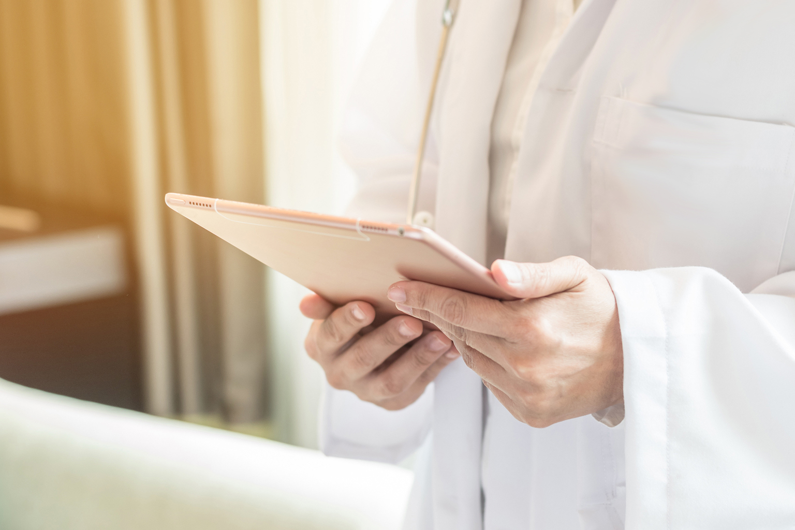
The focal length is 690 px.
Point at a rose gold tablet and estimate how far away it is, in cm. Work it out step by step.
Pixel: (339, 250)
Opposite edges: (167, 205), (511, 298)
Size in pixels = √((511 − 167)² + (298 − 205)²) = 356 px
Real size ≈ 22.5 cm
Depth = focal length × real size ÷ size in pixels = 690 × 22.5 ÷ 356 = 43.6 cm
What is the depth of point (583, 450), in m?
0.56
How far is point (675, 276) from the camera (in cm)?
45.2
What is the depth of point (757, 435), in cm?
42.5
